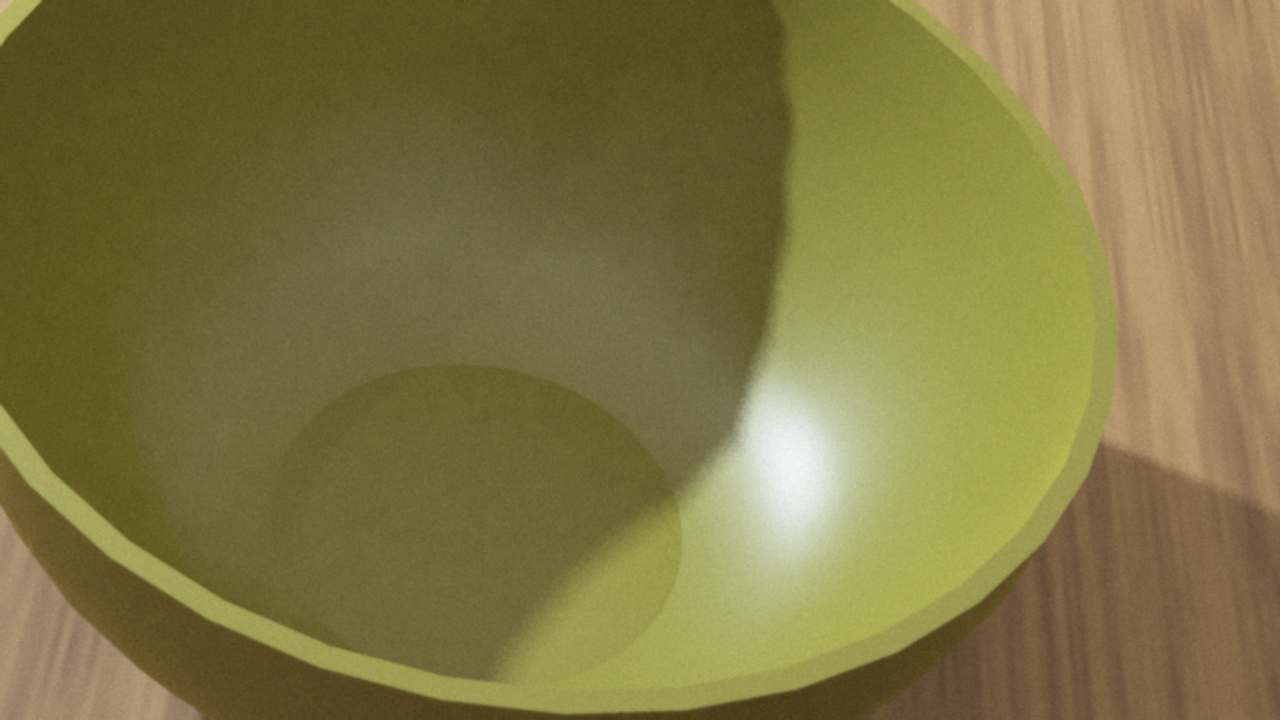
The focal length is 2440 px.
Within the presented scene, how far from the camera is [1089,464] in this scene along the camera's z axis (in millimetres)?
300

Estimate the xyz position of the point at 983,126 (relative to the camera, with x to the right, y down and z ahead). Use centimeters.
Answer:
(4.9, -3.3, 34.8)

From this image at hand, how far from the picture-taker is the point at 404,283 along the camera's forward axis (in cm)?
38.1

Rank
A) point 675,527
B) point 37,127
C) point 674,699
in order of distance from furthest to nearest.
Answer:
point 675,527
point 37,127
point 674,699

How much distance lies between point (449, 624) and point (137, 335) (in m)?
0.06

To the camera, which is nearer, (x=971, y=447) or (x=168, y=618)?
(x=168, y=618)

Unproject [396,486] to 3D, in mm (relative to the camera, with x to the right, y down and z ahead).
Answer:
(-36, 19, 359)

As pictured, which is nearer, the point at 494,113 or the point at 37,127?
the point at 37,127

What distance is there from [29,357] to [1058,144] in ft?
0.66

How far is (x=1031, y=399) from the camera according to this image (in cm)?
33.2

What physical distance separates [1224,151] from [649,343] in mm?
132

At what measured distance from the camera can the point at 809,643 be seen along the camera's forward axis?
0.34 m

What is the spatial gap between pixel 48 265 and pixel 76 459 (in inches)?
1.10

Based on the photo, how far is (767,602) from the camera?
351 mm

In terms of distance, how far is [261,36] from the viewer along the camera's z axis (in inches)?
14.32

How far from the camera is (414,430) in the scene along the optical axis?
36.7 centimetres

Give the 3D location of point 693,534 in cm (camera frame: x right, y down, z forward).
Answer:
(0.8, 2.6, 36.2)

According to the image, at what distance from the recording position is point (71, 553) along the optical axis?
0.897 ft

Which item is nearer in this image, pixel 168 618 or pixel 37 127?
pixel 168 618

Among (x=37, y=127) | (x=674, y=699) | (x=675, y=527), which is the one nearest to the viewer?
(x=674, y=699)

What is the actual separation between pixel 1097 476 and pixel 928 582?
0.07 metres

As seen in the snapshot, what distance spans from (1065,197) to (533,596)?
0.308 ft

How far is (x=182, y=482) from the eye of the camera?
0.35 m
